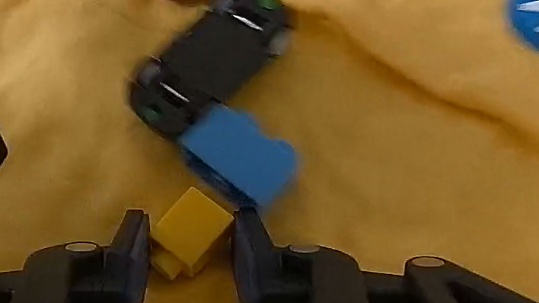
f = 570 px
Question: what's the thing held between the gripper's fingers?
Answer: a yellow toy block

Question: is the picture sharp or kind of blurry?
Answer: it's kind of blurry, especially around the objects away from the gripper.

Question: In the real world, how wide is the blue block at column 242, row 158 in centimetres?
Answer: 2.2

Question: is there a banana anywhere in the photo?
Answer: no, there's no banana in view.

